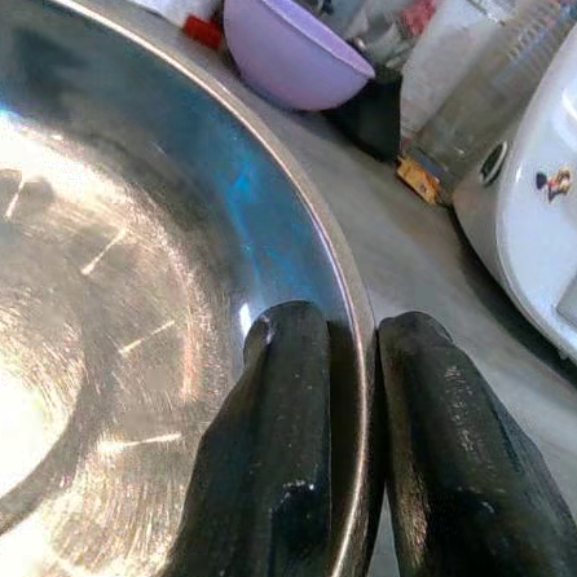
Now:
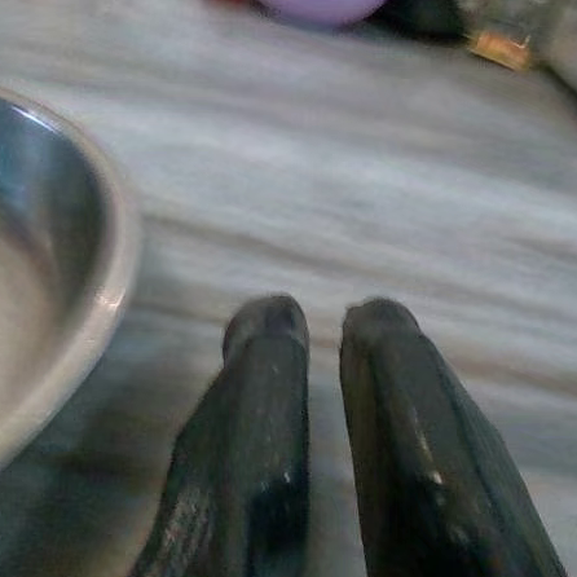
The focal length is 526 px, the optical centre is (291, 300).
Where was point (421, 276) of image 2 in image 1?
hidden
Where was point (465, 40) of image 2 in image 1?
[396, 161]
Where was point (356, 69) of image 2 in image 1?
[299, 153]
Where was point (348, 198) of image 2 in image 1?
hidden
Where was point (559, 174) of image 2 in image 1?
[433, 306]
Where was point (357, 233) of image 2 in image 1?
hidden
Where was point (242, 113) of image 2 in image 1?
hidden
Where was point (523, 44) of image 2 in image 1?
[435, 180]
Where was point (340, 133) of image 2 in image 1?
hidden
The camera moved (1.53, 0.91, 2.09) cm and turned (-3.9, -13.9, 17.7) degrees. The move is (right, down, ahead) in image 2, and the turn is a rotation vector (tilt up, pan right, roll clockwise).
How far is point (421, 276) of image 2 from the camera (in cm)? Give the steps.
Match in image 1: hidden, so can't triangulate
Depth by eye ≈ 16.1 cm
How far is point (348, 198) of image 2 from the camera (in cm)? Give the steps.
Match in image 1: hidden, so can't triangulate
Depth by eye ≈ 19.2 cm
